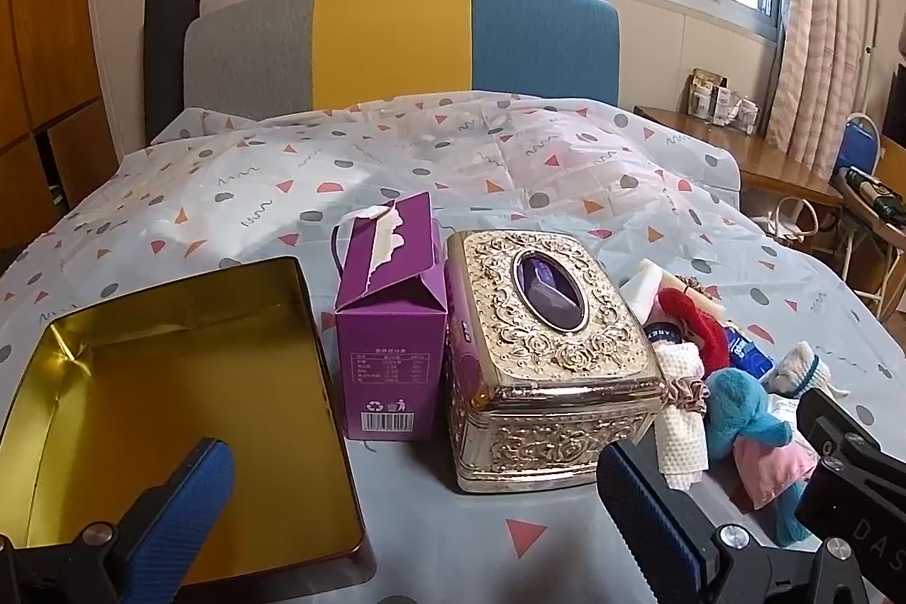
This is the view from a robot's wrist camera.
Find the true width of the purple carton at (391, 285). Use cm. About 5.9 cm.
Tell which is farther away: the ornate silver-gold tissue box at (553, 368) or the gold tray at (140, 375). The gold tray.
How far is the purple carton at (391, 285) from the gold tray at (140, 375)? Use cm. About 27.0 cm.
